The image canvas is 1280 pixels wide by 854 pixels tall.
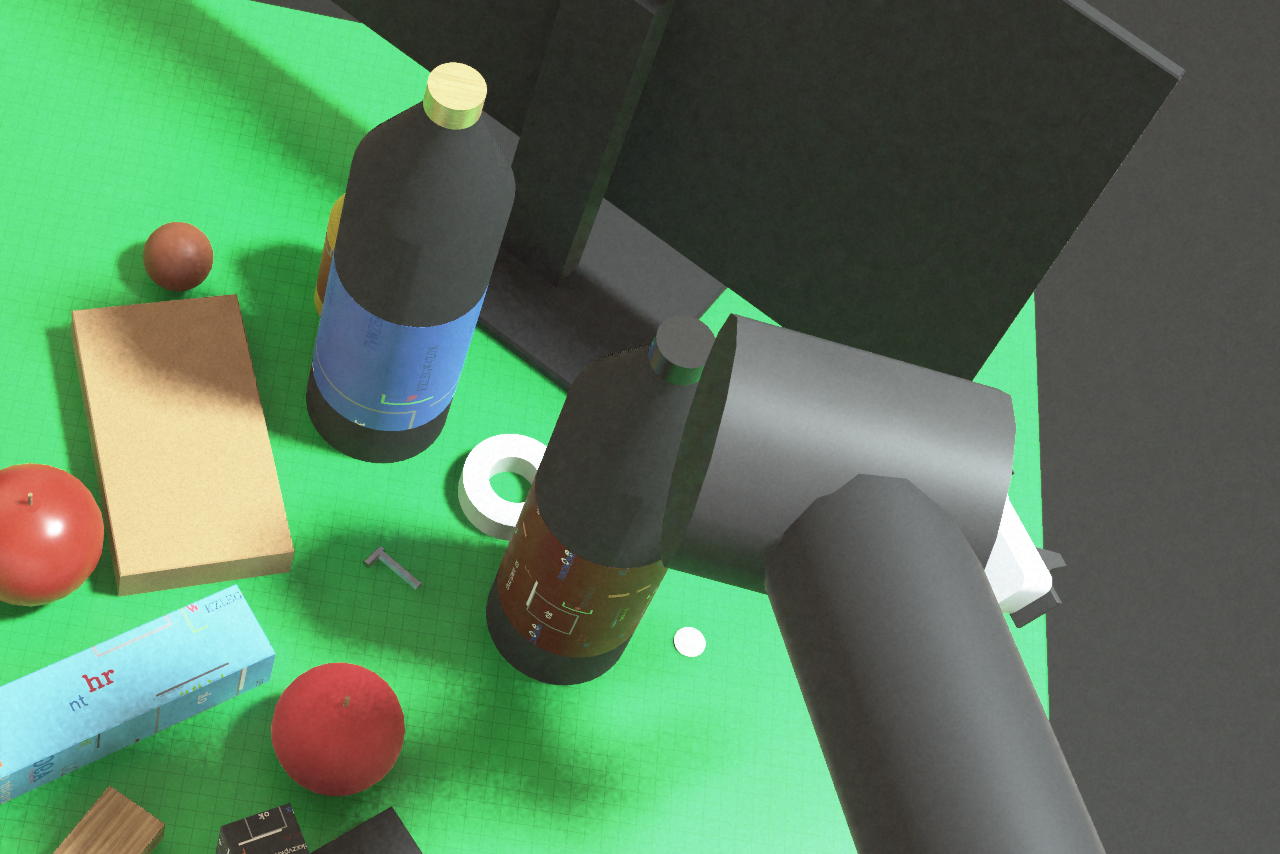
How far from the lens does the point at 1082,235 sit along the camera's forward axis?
2646 millimetres

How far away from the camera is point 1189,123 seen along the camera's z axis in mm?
2781

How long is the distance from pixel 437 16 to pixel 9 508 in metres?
0.401

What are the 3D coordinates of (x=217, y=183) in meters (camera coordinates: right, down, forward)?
(-0.272, -0.156, 1.419)

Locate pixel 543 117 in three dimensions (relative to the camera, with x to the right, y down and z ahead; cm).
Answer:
(-5.8, -18.5, 131.8)

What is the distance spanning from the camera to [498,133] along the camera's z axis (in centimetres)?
147.9

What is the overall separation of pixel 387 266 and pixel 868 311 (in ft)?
0.986

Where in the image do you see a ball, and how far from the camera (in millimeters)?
(178, 256), 1339 millimeters

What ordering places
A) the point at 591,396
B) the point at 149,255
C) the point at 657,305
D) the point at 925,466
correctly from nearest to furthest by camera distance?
1. the point at 925,466
2. the point at 591,396
3. the point at 149,255
4. the point at 657,305

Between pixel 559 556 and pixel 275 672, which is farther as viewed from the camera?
pixel 275 672

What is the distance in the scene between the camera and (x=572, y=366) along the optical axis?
1.400 metres

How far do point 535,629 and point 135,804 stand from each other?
238mm

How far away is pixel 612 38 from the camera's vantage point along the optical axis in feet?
4.049

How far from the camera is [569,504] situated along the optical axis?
1.137m

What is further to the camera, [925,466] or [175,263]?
[175,263]

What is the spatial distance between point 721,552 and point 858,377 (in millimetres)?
88

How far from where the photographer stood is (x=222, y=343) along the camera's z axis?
132.8 cm

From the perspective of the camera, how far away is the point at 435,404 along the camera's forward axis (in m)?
1.305
